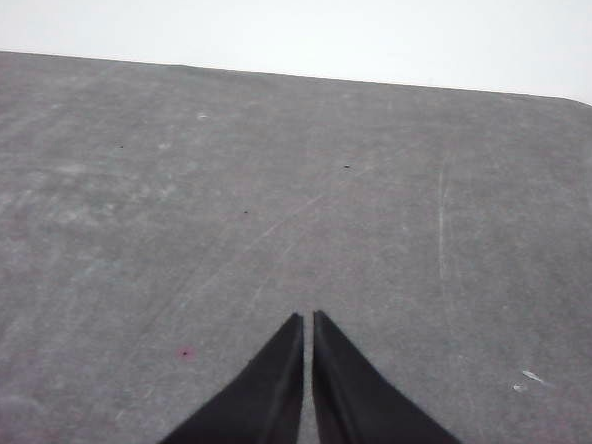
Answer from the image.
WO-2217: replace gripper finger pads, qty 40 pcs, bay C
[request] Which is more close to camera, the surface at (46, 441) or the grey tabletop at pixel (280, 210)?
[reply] the surface at (46, 441)
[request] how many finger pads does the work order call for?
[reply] 40 pcs
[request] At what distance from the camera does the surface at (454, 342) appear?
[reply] 27.0 centimeters
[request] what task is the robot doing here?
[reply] No clear task is visible; the gripper is just over a bare surface with nothing to handle.
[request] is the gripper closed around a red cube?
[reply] No, there's nothing in the gripper.
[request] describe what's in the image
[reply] A scuffed grey surface with small dark and pinkish marks and pale scratches, a plain white area beyond it, and two dark gripper fingers at the bottom.
